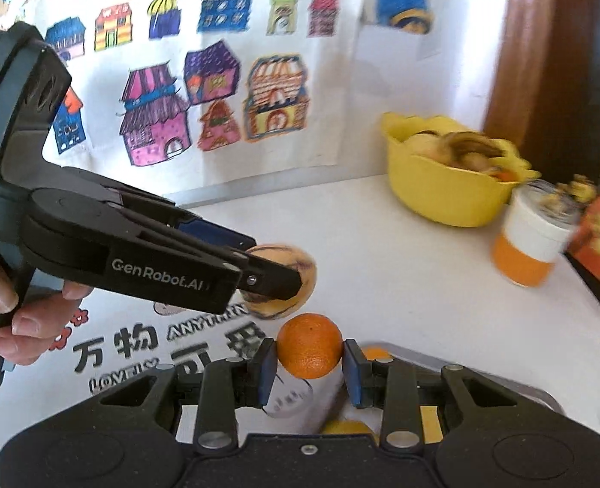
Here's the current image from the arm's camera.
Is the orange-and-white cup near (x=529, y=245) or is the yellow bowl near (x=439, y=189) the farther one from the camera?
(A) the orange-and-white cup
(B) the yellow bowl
B
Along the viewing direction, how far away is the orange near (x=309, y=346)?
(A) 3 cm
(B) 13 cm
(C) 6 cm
B
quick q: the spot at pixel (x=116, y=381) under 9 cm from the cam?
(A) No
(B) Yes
A
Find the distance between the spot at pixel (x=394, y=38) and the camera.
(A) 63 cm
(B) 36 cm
B
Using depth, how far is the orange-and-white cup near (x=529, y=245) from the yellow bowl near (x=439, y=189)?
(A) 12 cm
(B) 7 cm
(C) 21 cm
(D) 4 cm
A
